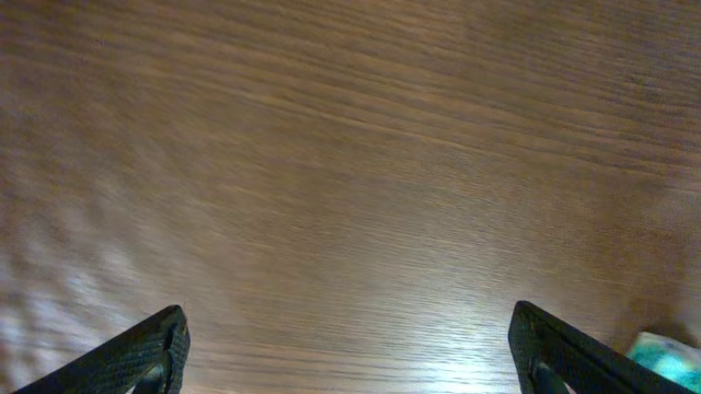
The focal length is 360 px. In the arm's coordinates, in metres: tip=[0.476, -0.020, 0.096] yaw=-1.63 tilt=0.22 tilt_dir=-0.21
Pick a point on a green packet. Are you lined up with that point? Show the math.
Green packet: pixel (665, 356)
Going straight down, the gripper lands at: (343, 213)
Offset right in the picture ≈ 0.199 m
Offset up in the picture ≈ -0.089 m
Picture right, in the arm's axes = (cos(yaw), sin(yaw)) = (cos(-1.63), sin(-1.63)) = (-0.059, -0.998)
Picture up, in the arm's axes = (-sin(yaw), cos(yaw)) = (0.998, -0.059)
Move = offset right × picture right + offset up × picture up = 0.199 × (-0.059, -0.998) + (-0.089) × (0.998, -0.059) = (-0.101, -0.193) m
Target = tip + move = (0.476, -0.020) + (-0.101, -0.193) = (0.375, -0.213) m
Length of the move = √((-0.101)² + (-0.193)²) = 0.218 m
Lined up (within 0.02 m)? 0.218 ≥ 0.02, so no
